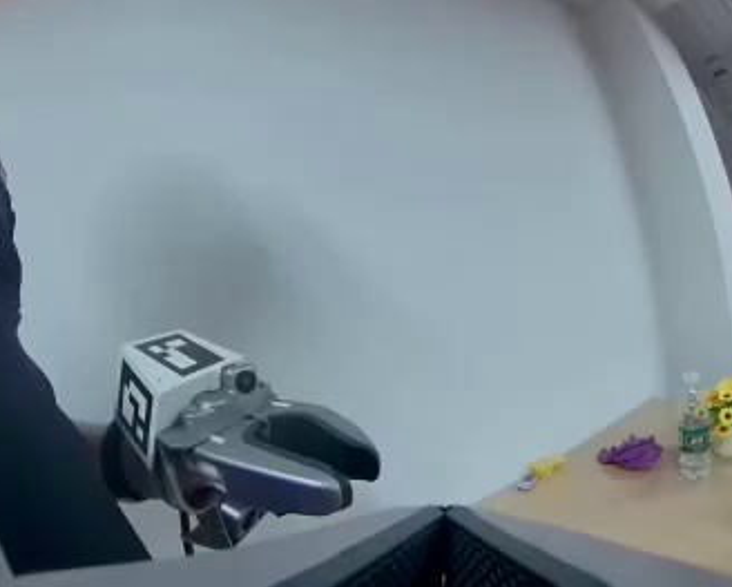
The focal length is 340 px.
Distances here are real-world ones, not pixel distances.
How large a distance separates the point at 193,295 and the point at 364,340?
0.330 m

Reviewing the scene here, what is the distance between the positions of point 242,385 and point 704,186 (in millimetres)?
1601

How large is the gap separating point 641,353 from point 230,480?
1306 millimetres

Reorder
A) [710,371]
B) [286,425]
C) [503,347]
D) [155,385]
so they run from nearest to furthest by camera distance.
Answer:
[155,385] < [286,425] < [503,347] < [710,371]

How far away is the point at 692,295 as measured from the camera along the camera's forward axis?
3.140 ft

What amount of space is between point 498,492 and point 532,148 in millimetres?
990

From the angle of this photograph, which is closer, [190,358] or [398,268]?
[190,358]

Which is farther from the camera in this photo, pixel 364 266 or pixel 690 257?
pixel 690 257

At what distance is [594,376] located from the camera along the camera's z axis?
0.842 meters

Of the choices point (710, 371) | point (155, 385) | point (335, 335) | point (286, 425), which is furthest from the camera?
point (710, 371)

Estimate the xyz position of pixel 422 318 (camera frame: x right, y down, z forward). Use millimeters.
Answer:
(121, 52, 718)

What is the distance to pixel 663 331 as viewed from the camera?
1.011 metres

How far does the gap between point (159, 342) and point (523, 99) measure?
46.13 inches

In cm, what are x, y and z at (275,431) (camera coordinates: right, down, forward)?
(-7.4, 10.5, 25.2)

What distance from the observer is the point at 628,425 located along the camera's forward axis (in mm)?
762

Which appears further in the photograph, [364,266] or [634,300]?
[634,300]

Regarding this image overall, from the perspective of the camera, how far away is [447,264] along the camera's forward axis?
2.496ft

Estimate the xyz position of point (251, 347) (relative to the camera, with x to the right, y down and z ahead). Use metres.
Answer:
(-0.210, 0.093, 0.615)

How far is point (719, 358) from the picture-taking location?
0.847m

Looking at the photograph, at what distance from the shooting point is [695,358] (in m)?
0.939

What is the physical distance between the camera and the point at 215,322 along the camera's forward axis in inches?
23.93

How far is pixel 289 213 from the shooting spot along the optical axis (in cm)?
68.5

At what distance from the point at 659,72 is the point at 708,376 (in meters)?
1.328
